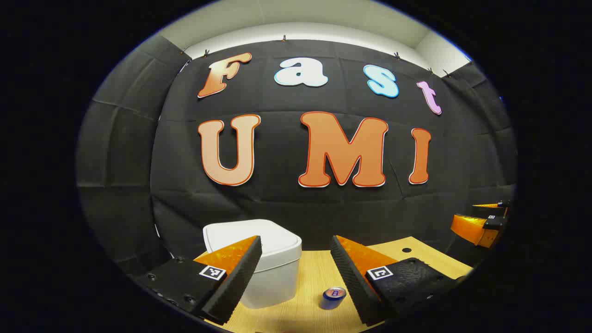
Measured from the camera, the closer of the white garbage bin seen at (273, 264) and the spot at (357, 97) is the white garbage bin seen at (273, 264).
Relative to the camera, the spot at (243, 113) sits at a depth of 22 in.
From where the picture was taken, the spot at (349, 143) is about 21 in away.
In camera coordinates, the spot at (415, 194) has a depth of 21 in.
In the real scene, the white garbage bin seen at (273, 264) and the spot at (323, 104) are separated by 24 in, point to point.
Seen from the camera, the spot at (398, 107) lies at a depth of 21 in.
